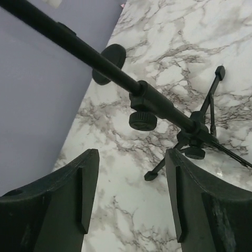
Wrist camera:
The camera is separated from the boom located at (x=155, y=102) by 0.161 meters.
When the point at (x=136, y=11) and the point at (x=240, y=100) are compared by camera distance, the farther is the point at (x=136, y=11).
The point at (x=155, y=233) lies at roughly 0.278 meters from the camera.
